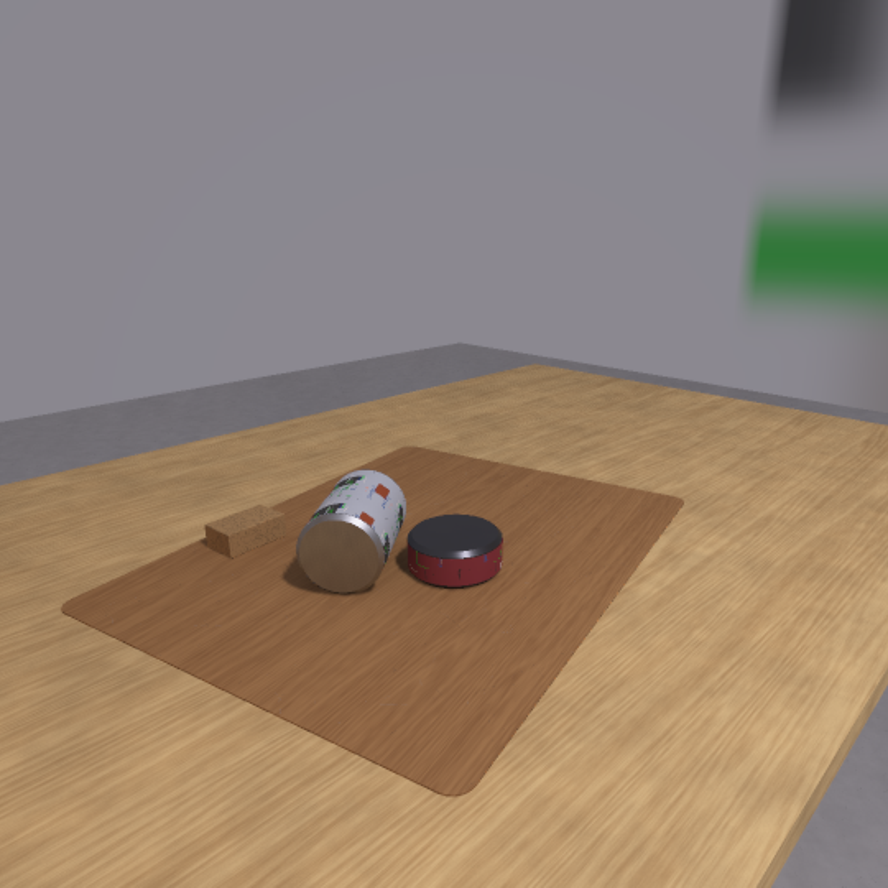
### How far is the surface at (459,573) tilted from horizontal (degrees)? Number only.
90

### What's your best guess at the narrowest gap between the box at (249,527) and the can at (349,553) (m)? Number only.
0.050

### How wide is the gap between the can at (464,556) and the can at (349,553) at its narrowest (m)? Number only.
0.010

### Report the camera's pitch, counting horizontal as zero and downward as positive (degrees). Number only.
18

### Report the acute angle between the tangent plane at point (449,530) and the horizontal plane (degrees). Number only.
0

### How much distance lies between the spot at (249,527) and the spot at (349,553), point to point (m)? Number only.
0.141

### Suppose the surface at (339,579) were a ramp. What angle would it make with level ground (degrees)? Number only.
90

